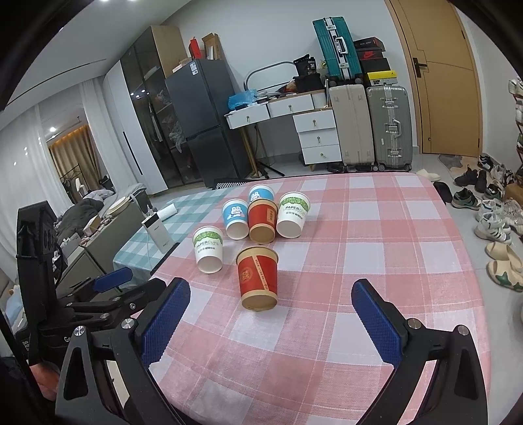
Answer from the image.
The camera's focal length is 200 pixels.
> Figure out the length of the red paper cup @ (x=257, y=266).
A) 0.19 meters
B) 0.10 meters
B
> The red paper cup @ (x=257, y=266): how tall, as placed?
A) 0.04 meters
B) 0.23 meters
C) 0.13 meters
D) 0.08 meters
D
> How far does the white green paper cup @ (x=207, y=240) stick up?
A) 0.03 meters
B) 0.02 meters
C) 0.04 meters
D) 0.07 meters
D
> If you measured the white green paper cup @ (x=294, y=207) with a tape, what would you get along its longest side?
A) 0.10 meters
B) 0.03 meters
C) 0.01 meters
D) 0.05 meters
A
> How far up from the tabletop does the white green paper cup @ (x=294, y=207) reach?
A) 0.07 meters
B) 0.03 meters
A
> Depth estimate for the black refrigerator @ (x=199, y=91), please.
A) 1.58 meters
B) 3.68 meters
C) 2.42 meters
A
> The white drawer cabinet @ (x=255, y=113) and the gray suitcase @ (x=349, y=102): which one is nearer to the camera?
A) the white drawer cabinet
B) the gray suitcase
B
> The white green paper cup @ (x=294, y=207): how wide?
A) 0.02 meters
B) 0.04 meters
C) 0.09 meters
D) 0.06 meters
D
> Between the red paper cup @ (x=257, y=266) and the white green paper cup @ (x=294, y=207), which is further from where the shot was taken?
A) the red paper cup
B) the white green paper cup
B
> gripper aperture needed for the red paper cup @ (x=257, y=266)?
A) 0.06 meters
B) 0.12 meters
A
